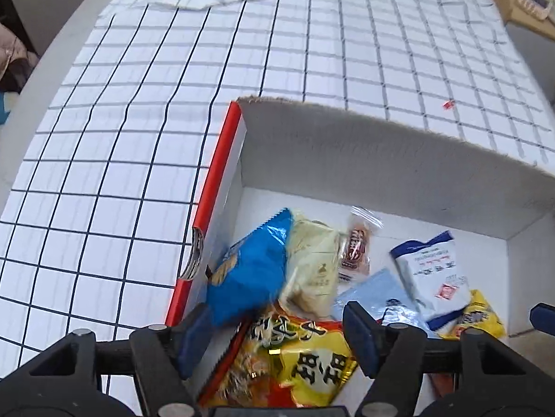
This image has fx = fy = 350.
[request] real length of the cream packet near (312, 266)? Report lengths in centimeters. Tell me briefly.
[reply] Around 6.7 cm long.
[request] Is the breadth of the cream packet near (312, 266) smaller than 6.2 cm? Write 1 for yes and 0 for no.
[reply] 1
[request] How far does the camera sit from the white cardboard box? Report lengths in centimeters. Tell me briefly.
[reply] Roughly 23.1 cm.
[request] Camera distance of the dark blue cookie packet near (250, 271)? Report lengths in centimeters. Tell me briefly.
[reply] Approximately 21.8 cm.
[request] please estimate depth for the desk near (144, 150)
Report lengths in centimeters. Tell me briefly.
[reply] Estimated at 32.0 cm.
